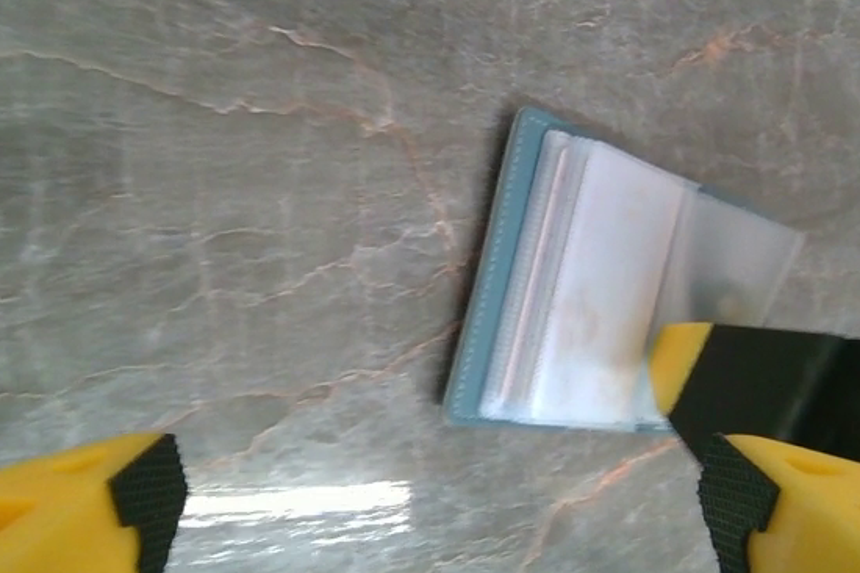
### How far is the holder seen at column 582, row 288 laterally from where the fingertips are?
To be in line with the holder seen at column 582, row 288, the fingertips should slide 1.9 inches to the right.

### How far is the holder seen at column 582, row 288 beyond where the jaws currently end, along the gripper axis?
The fingertips would draw even with the holder seen at column 582, row 288 after a forward move of 4.4 inches.

